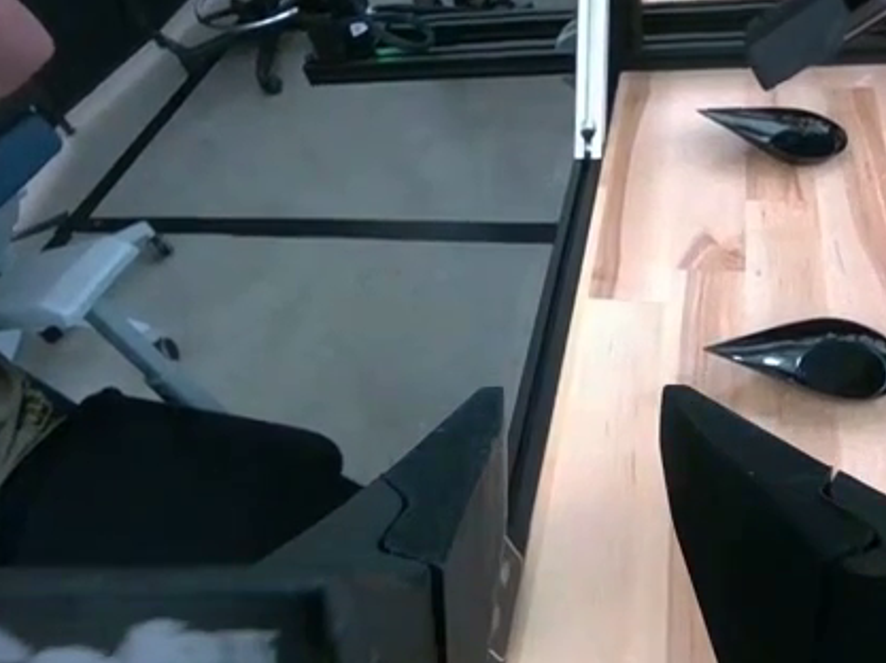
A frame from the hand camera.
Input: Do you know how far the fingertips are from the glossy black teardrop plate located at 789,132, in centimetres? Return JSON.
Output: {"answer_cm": 40}
